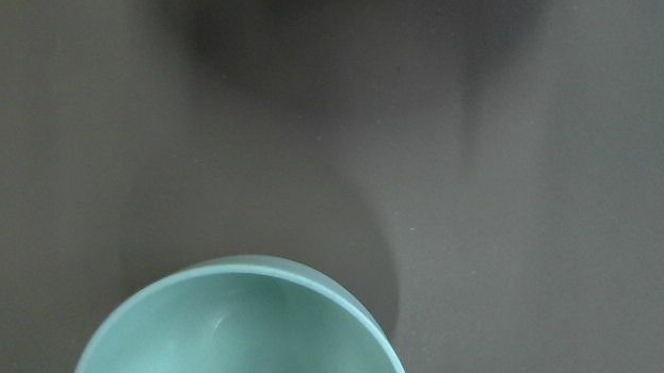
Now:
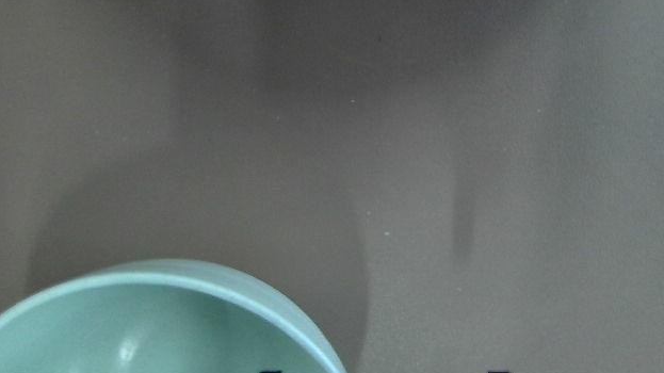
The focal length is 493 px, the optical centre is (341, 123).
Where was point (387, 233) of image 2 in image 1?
[412, 229]
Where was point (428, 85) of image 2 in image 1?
[441, 106]
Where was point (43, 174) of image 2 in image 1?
[131, 192]
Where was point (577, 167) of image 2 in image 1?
[566, 167]
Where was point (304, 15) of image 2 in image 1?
[337, 54]
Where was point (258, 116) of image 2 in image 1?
[303, 138]
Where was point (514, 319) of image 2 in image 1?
[521, 295]
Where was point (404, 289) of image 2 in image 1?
[429, 274]
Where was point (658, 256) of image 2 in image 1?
[639, 238]
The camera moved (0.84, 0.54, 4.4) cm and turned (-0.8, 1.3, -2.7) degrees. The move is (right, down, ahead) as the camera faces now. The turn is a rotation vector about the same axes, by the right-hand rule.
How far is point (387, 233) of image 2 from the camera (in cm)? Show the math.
Same point in image 1: (412, 229)
Lens distortion: small
Without the rotation = (412, 229) rotated by (0.8, -1.3, 2.7) degrees = (396, 224)
Shift in x = 396 − 387 = 9 px, too small to triangulate
Depth ≈ 19.6 cm
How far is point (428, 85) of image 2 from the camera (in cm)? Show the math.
Same point in image 1: (441, 106)
Lens distortion: small
Without the rotation = (441, 106) rotated by (0.8, -1.3, 2.7) degrees = (430, 104)
Shift in y = 104 − 85 = 19 px
Pixels from centre = 104 − 123 = -19 px
Depth = (focal length × move down − pixels from centre × move ahead) / shift = (493 × 0.54 − (-19) × 4.4) / 19 = (266.22 − (-83.6)) / 19 = 349.82 / 19 = 18.4 cm
